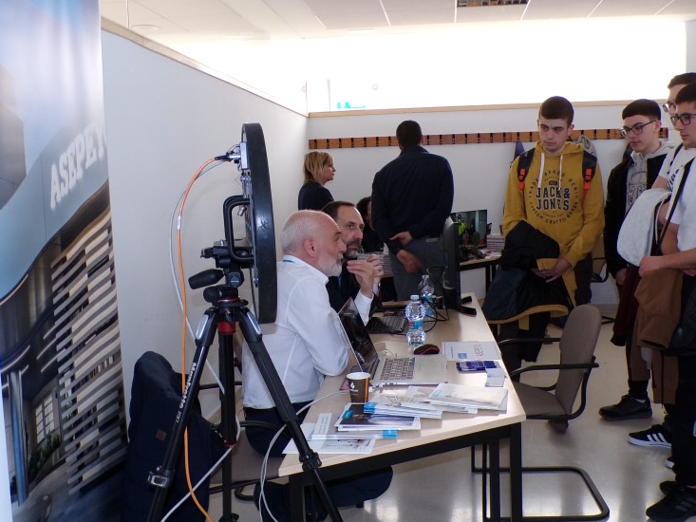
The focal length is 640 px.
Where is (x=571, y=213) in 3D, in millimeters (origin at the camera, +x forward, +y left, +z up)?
(3740, -1338, 287)

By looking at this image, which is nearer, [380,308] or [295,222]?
[295,222]

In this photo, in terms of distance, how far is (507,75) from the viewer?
7.23 metres

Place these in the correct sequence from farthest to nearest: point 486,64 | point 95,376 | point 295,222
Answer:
point 486,64, point 295,222, point 95,376

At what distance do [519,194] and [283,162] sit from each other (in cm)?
270

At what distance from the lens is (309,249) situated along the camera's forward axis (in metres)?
2.29

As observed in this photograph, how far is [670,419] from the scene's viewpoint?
2.58 meters

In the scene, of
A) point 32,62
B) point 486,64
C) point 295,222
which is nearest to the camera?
point 32,62

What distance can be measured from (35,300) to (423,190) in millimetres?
3095

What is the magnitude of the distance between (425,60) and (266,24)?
217cm

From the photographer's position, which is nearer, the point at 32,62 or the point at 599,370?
the point at 32,62

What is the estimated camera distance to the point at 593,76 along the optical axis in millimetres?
7050

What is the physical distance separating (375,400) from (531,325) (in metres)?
1.92

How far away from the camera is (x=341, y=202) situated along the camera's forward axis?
351 centimetres

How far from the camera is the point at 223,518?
6.62 ft

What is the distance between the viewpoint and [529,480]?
2.87m

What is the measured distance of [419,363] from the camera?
226 cm

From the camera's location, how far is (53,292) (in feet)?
5.13

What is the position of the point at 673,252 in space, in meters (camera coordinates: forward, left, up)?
(2.57, -1.35, 0.03)

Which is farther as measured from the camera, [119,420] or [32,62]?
[119,420]

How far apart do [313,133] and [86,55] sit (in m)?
5.56

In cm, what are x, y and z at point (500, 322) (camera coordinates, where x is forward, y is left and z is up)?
(341, -83, -33)

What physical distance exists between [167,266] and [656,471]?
8.13ft
